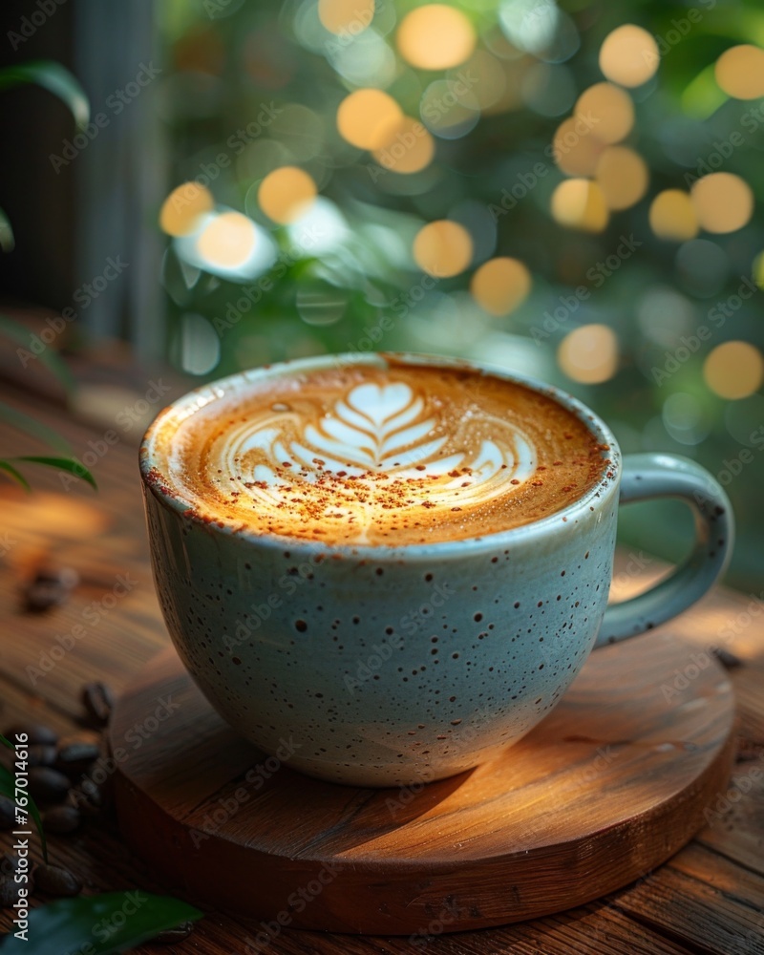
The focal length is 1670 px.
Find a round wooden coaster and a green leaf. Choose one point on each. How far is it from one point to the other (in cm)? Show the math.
Round wooden coaster: pixel (435, 829), depth ≈ 36.5 cm
Green leaf: pixel (61, 466), depth ≈ 37.4 cm
Gap in the image plane ≈ 11.5 cm
Depth gap = 37.4 − 36.5 = 0.9 cm
Straight-line distance = √(gap in the image plane² + depth gap²) = √(11.5² + 0.9²) = 11.5 cm
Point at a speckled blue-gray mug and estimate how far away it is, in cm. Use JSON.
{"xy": [404, 607], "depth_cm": 33.5}
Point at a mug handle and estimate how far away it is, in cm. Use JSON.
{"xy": [701, 555], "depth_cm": 40.7}
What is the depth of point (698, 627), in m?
0.47
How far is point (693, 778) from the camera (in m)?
0.39
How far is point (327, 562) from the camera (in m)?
0.33
